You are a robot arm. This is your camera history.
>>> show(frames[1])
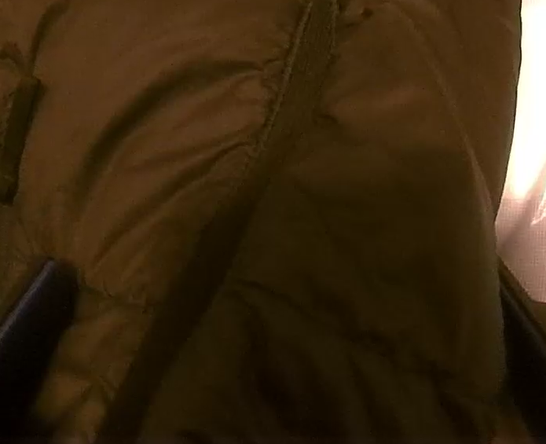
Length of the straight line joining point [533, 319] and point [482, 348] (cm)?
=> Measured in 3D, the distance from point [533, 319] to point [482, 348] is 1.2 cm.
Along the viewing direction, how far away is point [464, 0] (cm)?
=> From the lens, point [464, 0] is about 12.9 cm away.
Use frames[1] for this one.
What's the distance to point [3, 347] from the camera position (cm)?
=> From the lens, point [3, 347] is about 8.2 cm away.
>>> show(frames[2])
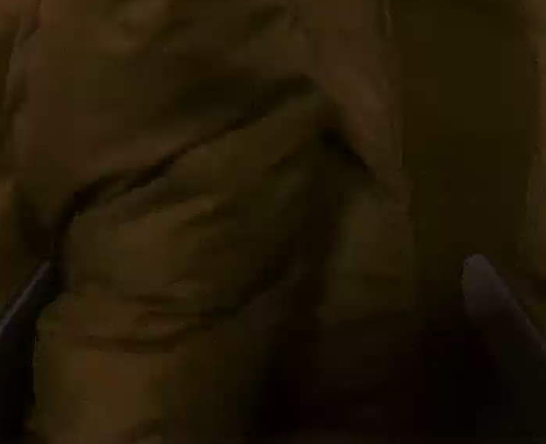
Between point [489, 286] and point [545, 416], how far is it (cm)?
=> The distance from point [545, 416] to point [489, 286] is 3.6 cm.
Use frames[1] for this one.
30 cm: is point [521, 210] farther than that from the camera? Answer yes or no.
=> No.
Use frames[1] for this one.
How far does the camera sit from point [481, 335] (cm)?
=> Judging by eye, point [481, 335] is 9.1 cm from the camera.
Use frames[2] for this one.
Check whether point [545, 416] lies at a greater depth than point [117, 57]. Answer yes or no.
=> No.
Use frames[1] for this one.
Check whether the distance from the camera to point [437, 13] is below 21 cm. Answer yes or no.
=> Yes.
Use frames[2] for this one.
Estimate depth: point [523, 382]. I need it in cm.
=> The camera's distance to point [523, 382] comes out to 9.1 cm.
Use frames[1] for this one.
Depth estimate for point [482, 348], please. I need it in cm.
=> Judging by eye, point [482, 348] is 9.0 cm from the camera.
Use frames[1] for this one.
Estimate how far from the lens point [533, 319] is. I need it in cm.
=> From where the picture was taken, point [533, 319] is about 8.9 cm away.
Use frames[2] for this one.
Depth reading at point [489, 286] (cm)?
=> The range from the camera to point [489, 286] is 10.7 cm.
